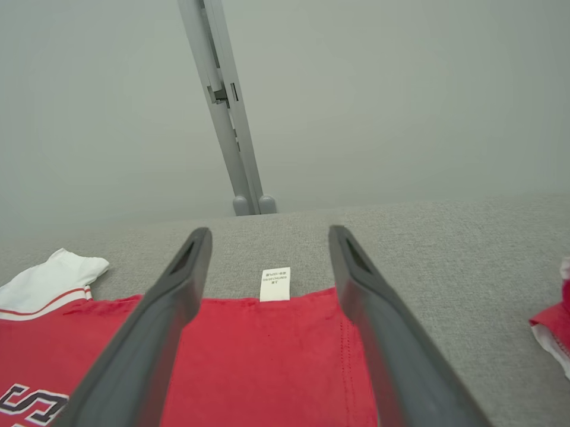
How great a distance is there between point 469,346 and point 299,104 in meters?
0.509

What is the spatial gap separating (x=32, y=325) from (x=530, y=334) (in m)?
0.440

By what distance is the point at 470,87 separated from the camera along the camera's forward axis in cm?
56.2

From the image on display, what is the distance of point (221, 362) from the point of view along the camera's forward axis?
0.220 m

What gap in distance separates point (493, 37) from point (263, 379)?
2.110 feet

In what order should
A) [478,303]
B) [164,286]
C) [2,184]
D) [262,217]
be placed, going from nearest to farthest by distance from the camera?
[164,286] < [478,303] < [262,217] < [2,184]

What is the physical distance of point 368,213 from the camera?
38.7cm

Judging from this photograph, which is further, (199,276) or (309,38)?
(309,38)

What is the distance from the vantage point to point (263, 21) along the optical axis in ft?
1.720

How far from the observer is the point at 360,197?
2.308ft

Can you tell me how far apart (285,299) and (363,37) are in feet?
1.630

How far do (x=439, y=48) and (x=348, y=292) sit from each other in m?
0.601

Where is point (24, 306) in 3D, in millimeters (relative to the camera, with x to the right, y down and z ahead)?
(-296, 107, 300)

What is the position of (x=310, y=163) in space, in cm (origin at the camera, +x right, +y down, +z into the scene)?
(5.8, -11.4, 66.7)

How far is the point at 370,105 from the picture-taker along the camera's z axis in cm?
59.1

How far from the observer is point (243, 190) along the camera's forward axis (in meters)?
0.735

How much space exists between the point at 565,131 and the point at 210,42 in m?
0.717

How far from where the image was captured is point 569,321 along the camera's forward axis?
19.4cm

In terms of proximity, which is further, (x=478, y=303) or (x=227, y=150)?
(x=227, y=150)

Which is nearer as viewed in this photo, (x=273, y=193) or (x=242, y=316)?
(x=242, y=316)

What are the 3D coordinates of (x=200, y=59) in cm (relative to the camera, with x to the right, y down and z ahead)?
(-17.1, -31.5, 57.5)

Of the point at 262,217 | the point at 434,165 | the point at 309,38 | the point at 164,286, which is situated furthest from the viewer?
the point at 434,165

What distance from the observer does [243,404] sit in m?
0.195
